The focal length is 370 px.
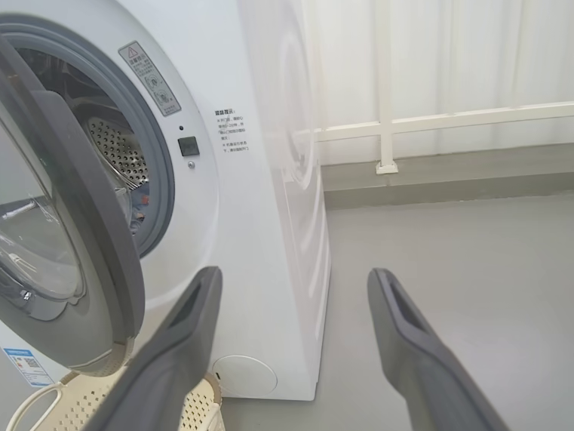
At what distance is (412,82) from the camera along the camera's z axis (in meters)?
1.306

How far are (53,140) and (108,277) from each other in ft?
0.365

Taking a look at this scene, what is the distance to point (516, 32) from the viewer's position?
3.885 feet

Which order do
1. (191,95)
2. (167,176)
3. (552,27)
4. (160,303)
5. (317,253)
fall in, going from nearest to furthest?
1. (191,95)
2. (167,176)
3. (160,303)
4. (317,253)
5. (552,27)

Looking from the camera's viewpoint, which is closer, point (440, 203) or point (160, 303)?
point (160, 303)

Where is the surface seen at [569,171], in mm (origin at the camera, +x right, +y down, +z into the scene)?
(846, -131, 1115)

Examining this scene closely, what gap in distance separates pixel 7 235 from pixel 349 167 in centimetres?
114.5

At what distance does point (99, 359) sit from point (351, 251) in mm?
754

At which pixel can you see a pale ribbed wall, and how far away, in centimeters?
(480, 23), 119.5 centimeters

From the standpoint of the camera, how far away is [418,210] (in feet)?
3.956

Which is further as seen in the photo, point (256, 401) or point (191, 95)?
point (256, 401)

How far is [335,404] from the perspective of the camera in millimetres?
609

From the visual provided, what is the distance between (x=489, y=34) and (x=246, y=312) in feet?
3.934

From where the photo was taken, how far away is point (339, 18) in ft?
4.135

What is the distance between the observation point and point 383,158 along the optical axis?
4.365 ft

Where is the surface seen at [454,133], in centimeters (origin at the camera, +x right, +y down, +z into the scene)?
(60.8, -29.9, 138.5)

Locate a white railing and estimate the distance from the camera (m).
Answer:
(518, 109), 1.210 m

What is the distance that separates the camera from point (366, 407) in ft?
1.953

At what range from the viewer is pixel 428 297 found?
0.820 meters
